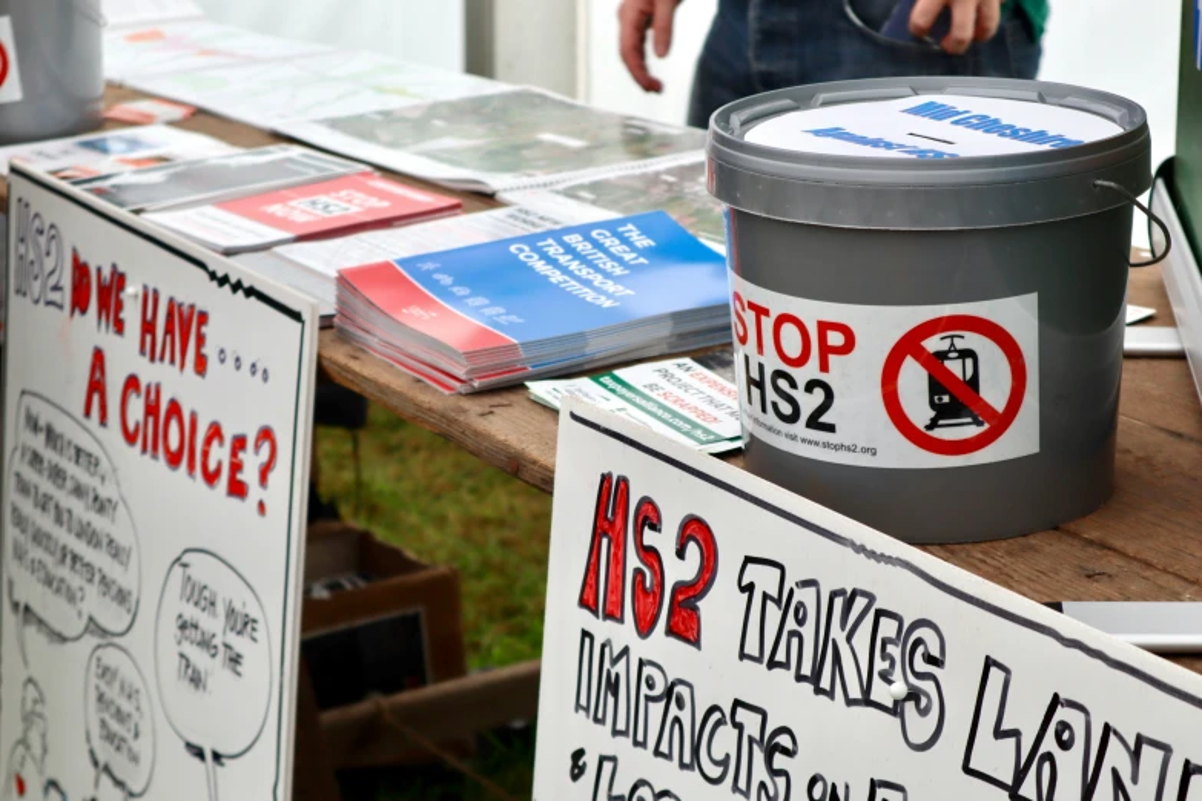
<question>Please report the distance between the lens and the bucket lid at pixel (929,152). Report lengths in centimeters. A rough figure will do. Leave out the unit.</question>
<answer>131</answer>
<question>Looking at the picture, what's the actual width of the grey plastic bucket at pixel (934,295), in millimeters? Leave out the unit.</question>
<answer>267</answer>
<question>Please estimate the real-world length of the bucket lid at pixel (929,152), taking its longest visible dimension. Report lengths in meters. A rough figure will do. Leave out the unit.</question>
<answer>0.25</answer>
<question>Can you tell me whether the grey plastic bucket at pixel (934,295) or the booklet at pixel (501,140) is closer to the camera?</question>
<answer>grey plastic bucket</answer>
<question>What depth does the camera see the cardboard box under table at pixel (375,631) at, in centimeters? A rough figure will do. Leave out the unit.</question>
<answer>246</answer>
